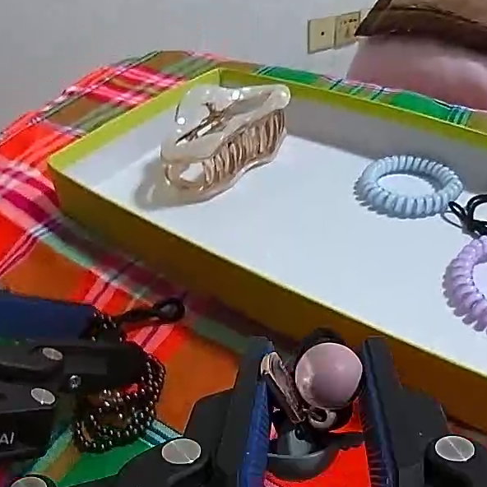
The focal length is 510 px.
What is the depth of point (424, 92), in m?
0.507
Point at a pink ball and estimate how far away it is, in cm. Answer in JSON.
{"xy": [326, 378], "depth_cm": 10.5}
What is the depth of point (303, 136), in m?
0.323
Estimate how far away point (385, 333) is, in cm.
16.0
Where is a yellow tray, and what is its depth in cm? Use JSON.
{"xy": [285, 248], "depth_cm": 24.1}
